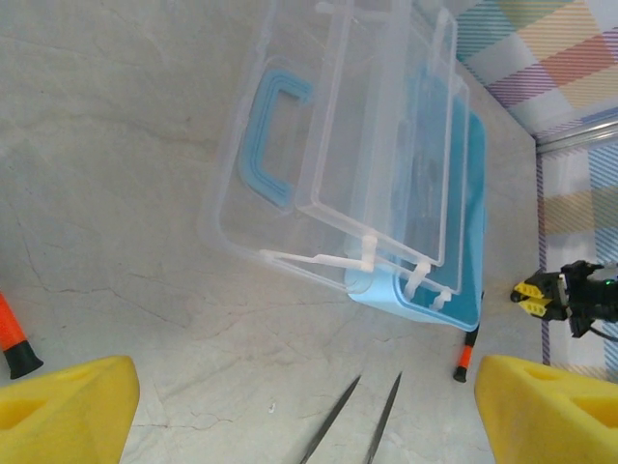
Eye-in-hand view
Operator: Would sliding the blue handle seen at (277, 81) a little leftward in the image bring it nearer to the black-and-orange-handled screwdriver seen at (22, 360)?
a. no
b. yes
Robot: b
Operator: If the black-and-orange-handled screwdriver seen at (22, 360) tows the blue handle seen at (277, 81) behind it, which way is the pair heading in the image, left or right?
a. left
b. right
Robot: a
Operator: If the blue handle seen at (277, 81) is ranked as less distant from the camera than the black-and-orange-handled screwdriver seen at (22, 360), is that ranking wrong or correct?
a. correct
b. wrong
Robot: b
Operator: If the image is covered over from the bottom upward, is the blue handle seen at (277, 81) hidden before the black-and-orange-handled screwdriver seen at (22, 360)?
a. yes
b. no
Robot: b
Operator: Treated as a south-up map, would the blue handle seen at (277, 81) lie to the south of the black-and-orange-handled screwdriver seen at (22, 360)?
a. yes
b. no
Robot: a
